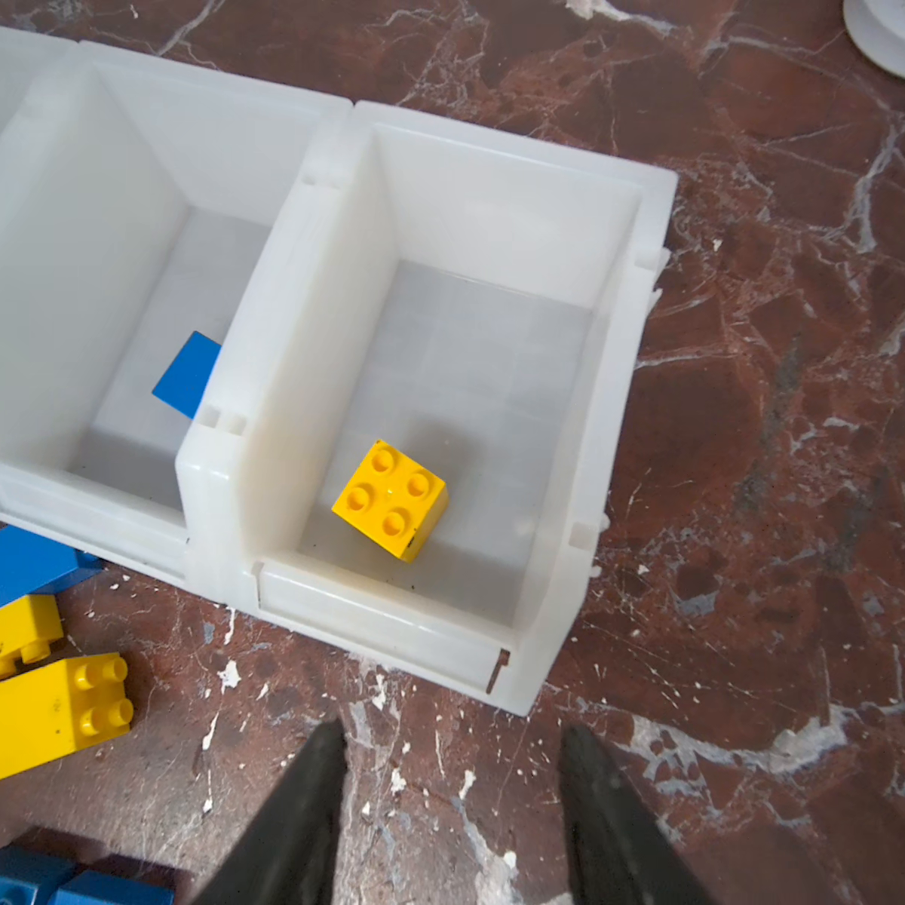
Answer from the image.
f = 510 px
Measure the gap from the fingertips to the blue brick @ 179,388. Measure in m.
~0.183 meters
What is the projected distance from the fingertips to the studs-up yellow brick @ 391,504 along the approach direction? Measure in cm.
~10.2 centimeters
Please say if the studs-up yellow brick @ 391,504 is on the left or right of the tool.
left
